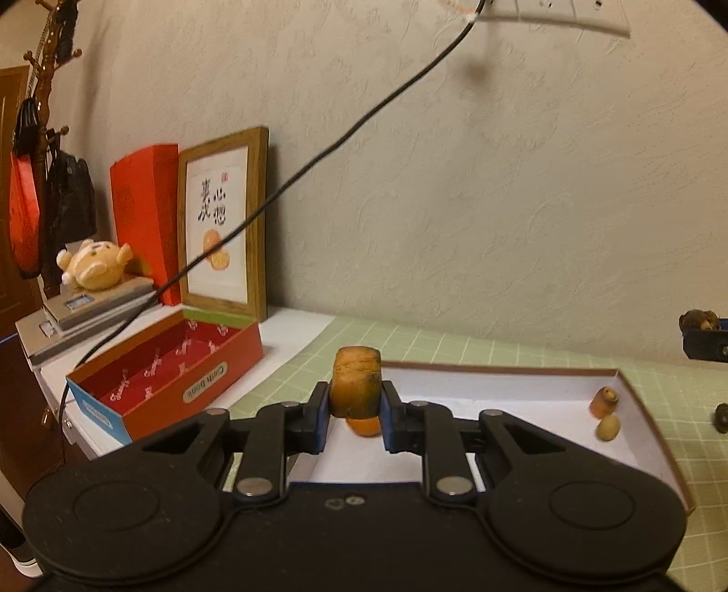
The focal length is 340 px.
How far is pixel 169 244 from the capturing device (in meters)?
0.670

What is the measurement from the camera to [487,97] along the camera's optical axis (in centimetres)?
38.6

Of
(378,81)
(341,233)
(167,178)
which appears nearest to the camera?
(378,81)

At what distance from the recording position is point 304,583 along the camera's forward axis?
0.037 metres

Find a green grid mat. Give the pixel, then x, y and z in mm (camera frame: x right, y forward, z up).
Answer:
(500, 353), at (201, 446, -62)

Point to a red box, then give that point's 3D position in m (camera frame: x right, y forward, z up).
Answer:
(181,377), at (-0.194, 0.334, -0.076)

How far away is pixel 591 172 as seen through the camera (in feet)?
1.182

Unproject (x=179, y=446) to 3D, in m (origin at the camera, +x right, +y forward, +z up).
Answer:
(-0.051, 0.081, -0.039)

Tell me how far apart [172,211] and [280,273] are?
30.1cm

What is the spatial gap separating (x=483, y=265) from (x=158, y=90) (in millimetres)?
899

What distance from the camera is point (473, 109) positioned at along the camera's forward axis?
1.322ft

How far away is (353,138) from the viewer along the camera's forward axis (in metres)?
0.497

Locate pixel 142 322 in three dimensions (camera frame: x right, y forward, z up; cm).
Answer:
(-46.4, 62.5, -2.8)

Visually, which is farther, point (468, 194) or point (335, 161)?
point (335, 161)

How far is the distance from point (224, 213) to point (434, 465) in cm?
62.7

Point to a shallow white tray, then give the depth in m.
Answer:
(523, 393), 0.347 m

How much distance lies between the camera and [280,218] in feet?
2.019

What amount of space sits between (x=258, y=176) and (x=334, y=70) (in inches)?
8.86

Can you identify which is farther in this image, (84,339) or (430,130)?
(84,339)

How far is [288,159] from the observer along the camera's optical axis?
56.2 centimetres
